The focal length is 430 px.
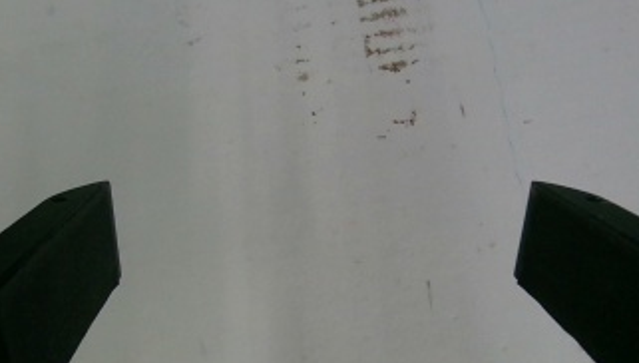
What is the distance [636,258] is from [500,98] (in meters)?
0.211

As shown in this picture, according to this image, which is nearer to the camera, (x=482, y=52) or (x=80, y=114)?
(x=80, y=114)

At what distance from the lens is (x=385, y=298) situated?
9.45 inches

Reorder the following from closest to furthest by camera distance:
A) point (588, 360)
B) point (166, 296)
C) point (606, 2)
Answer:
point (166, 296) < point (588, 360) < point (606, 2)

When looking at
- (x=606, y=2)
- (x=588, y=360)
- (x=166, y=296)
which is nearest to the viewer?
(x=166, y=296)

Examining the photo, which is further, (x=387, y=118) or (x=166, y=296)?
(x=387, y=118)

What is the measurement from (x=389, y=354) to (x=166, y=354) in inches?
4.63

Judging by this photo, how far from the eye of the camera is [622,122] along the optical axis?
27.5 cm

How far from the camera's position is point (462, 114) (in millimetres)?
262

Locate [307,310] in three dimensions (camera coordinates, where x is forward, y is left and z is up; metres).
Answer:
(0.234, 0.007, -0.069)

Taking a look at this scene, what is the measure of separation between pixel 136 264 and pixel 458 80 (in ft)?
0.698

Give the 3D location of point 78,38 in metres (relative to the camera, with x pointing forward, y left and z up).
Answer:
(0.239, 0.141, 0.084)

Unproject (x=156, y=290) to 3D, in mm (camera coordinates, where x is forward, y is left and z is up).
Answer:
(225, 87, -58)

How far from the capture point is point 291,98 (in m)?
0.250

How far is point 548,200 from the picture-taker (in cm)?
9.1

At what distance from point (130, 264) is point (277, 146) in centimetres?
10.3

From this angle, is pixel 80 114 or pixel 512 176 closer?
pixel 80 114

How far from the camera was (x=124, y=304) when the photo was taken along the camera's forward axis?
221mm

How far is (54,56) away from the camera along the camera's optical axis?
236 mm

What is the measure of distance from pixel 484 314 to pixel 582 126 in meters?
0.126

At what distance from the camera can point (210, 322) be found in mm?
226

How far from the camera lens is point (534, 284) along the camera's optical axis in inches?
3.85

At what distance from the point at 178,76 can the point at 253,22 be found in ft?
0.182
